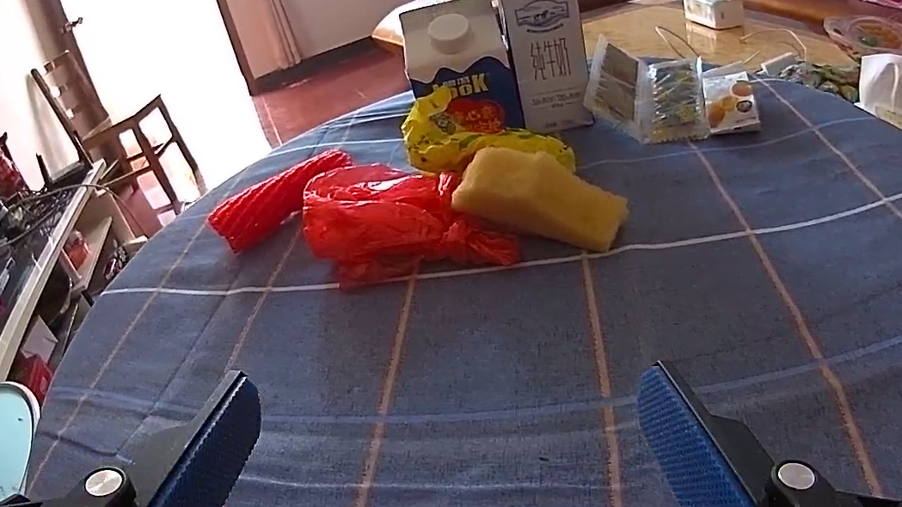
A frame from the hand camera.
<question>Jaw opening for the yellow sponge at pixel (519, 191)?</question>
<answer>1.5 inches</answer>
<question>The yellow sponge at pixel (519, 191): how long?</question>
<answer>3.3 inches</answer>
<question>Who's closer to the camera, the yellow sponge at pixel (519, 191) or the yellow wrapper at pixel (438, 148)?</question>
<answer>the yellow sponge</answer>
